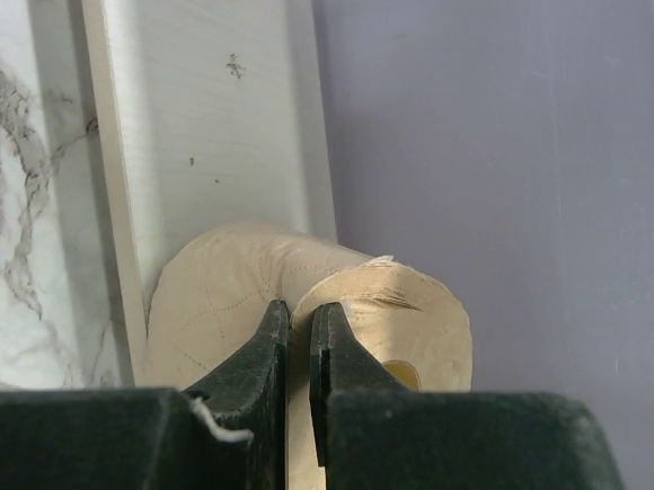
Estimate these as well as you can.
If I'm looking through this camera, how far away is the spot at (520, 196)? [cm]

About 33.1 cm.

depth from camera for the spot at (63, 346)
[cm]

24.0 cm.

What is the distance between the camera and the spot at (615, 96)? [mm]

Maybe 298 mm.

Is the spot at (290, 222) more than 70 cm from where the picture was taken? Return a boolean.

false

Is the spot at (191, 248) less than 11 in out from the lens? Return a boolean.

true

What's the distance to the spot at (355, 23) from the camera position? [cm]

38.4 cm or so.

